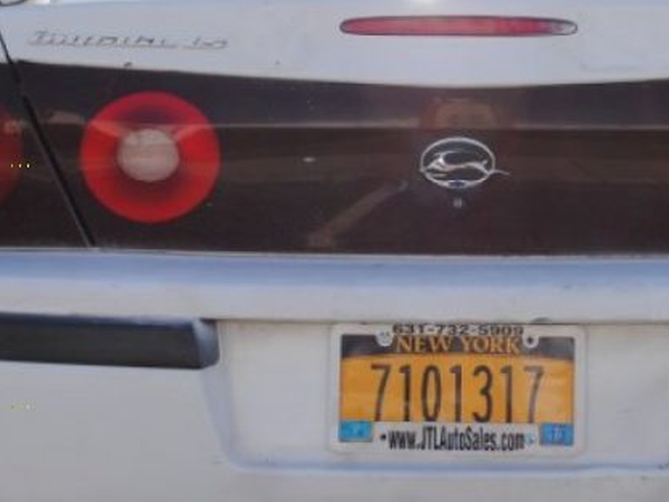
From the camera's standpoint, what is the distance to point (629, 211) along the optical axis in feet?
8.62

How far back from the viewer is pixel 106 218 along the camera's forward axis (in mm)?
2703

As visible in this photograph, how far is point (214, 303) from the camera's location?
2609mm

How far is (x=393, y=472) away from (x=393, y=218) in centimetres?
39

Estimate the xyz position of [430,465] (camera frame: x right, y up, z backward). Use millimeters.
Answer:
(149, -332, -2604)

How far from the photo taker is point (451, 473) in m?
2.60

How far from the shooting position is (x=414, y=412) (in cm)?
261

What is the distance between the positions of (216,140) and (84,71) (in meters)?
0.24

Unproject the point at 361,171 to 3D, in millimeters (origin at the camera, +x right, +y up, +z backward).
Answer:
(42, 125, -2638)

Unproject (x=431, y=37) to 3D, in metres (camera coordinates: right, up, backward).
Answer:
(0.15, 0.33, -2.62)

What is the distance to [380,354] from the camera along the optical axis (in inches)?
103

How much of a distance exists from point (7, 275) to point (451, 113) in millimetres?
744

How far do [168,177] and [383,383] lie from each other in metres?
0.48

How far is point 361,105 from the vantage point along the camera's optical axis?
8.61 feet

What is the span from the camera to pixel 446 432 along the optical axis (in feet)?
8.56

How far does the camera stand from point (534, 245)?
8.63 feet

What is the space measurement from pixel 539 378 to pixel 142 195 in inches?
27.3

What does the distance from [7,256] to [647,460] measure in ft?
3.49
